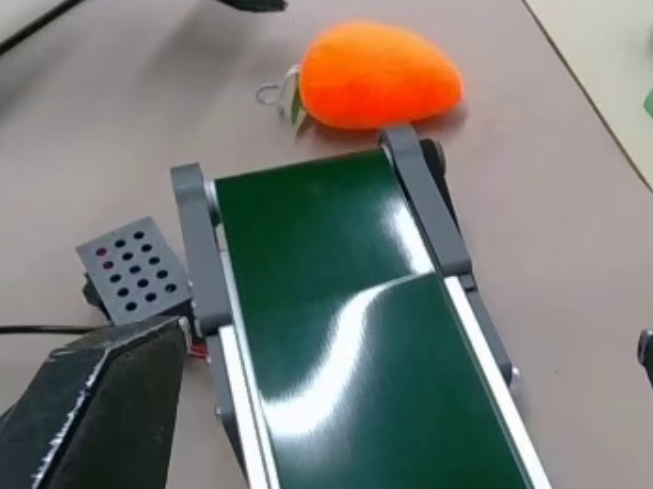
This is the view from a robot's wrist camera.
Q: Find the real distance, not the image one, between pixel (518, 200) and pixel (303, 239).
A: ~5.8 inches
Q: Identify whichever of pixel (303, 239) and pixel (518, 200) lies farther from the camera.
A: pixel (518, 200)
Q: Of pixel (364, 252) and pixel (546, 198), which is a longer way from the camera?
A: pixel (546, 198)
